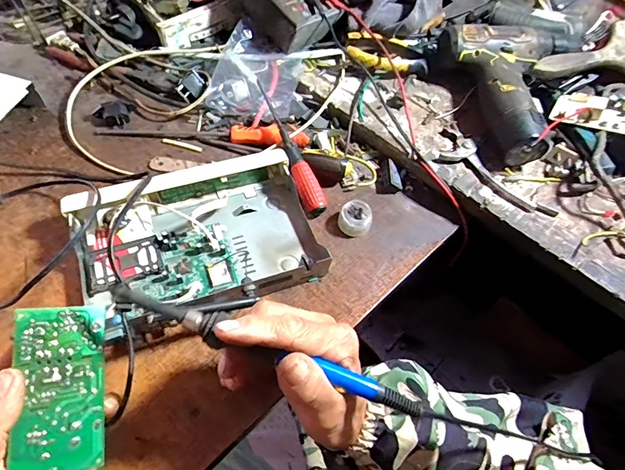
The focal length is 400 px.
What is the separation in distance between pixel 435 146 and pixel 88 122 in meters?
0.413

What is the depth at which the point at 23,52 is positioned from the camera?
54.3 centimetres

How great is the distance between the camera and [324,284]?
39.8cm

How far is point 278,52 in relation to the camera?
535 millimetres

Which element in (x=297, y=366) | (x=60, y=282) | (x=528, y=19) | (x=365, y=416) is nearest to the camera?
(x=297, y=366)

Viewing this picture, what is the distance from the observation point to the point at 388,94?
52.0 centimetres

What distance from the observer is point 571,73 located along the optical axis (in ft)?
1.710

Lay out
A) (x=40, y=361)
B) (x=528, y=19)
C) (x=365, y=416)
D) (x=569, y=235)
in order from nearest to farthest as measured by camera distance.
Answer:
(x=40, y=361) → (x=365, y=416) → (x=569, y=235) → (x=528, y=19)

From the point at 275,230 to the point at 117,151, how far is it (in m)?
0.211

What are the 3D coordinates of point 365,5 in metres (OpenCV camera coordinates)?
(0.069, -0.297, 0.525)

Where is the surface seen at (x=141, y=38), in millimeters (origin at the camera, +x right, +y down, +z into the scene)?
(-237, -272, 562)

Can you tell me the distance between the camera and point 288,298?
0.386 meters

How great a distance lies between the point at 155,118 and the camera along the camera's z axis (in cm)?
49.4

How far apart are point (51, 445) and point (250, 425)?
0.445ft

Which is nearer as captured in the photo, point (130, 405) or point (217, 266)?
point (130, 405)

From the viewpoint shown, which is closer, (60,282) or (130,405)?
(130,405)

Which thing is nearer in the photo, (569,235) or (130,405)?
(130,405)

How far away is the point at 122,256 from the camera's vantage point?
380mm

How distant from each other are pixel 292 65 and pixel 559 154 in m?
0.343

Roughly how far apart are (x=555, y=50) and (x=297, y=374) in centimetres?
60.4

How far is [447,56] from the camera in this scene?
0.519 m

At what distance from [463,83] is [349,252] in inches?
11.05

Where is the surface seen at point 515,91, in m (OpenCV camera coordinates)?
(0.225, -0.159, 0.450)
